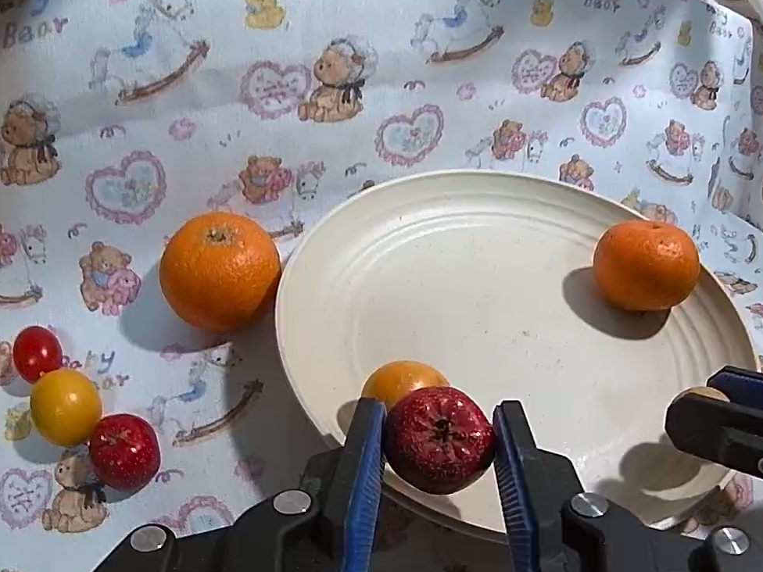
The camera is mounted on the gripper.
How wide does the dark red apple near (438, 438) measure? Answer in mm.
25
What is the distance between the dark red fruit near (121, 442) and the bear-print cloth near (277, 75), measured point to point? Answer in mm.
145
